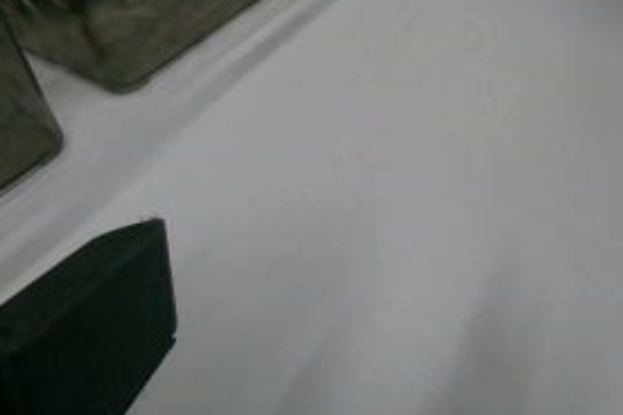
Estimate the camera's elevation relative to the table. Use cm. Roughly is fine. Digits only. 14
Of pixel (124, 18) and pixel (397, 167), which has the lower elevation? pixel (397, 167)
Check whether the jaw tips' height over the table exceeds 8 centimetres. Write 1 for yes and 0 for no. 0
